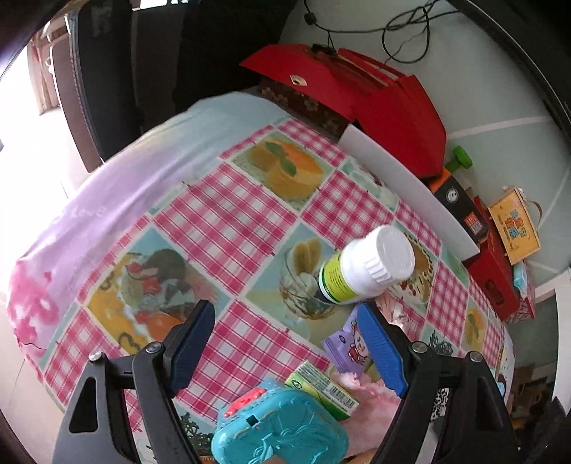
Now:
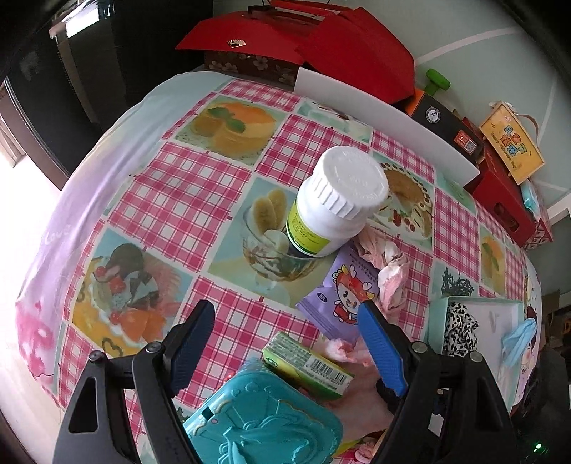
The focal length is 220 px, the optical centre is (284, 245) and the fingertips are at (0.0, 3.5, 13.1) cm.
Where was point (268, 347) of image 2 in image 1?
[298, 371]
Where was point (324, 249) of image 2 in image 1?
[349, 300]
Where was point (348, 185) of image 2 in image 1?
[390, 260]
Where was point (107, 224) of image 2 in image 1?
[152, 223]
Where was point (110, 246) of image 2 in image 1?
[152, 246]
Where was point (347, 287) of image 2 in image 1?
[360, 334]
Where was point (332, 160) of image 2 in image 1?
[382, 238]
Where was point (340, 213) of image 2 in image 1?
[379, 279]
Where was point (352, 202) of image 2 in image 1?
[390, 273]
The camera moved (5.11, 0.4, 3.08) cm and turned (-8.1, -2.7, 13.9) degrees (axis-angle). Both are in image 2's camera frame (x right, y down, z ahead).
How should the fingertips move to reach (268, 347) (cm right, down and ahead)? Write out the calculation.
Match in image 1: (298, 371)
Lens distortion: too large to triangulate
Depth by eye ≈ 13.8 cm
Right of the camera ≈ -1.1 cm
Down from the camera ≈ 6.9 cm
From the fingertips = (right, down, depth) − fingertips = (-1.1, 6.9, 13.8) − (0.0, 3.5, 13.1) = (-1.1, 3.4, 0.7) cm
If I closed now, would that point be between the fingertips? no
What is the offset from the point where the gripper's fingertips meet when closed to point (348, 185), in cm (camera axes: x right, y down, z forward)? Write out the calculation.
Match in image 1: (390, 260)
Lens distortion: too large to triangulate
Depth by eye ≈ 12.4 cm
Right of the camera ≈ 3.8 cm
Down from the camera ≈ -3.6 cm
From the fingertips = (right, down, depth) − fingertips = (3.8, -3.6, 12.4) − (0.0, 3.5, 13.1) = (3.8, -7.1, -0.7) cm
If I closed now, would that point be between the fingertips? no
